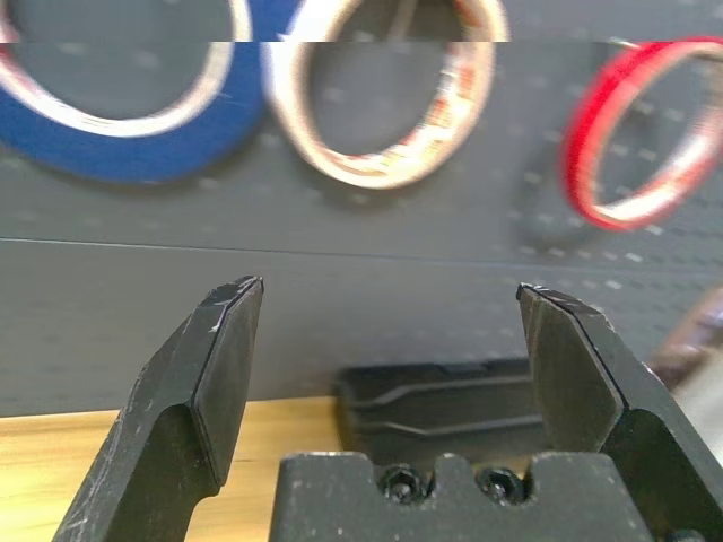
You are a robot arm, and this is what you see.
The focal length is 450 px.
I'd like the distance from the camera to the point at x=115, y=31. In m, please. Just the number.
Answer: 0.164
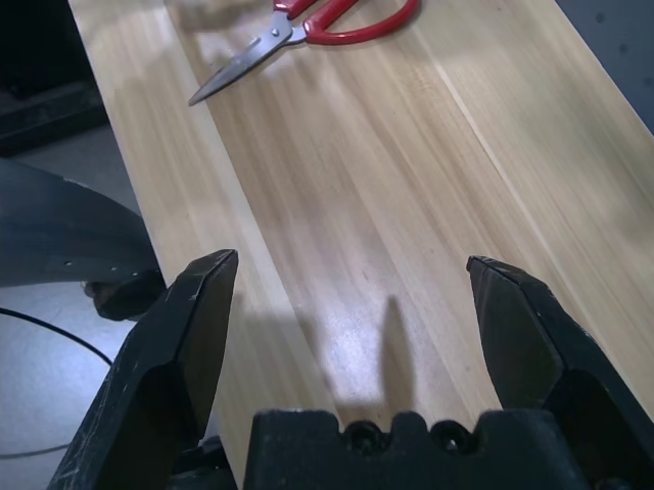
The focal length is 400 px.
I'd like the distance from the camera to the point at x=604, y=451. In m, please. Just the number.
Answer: 0.071
